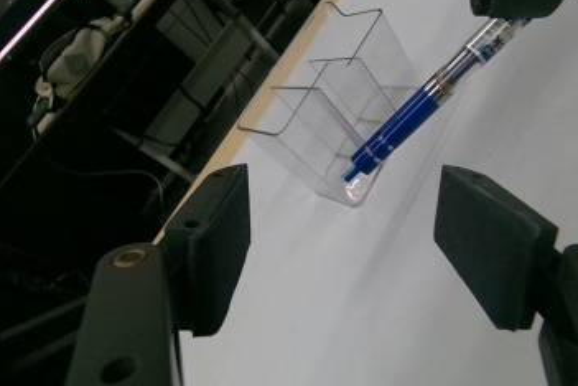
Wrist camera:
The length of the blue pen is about 90mm.
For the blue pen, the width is 11mm.
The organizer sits 257mm from the camera.
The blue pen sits 138mm from the camera.
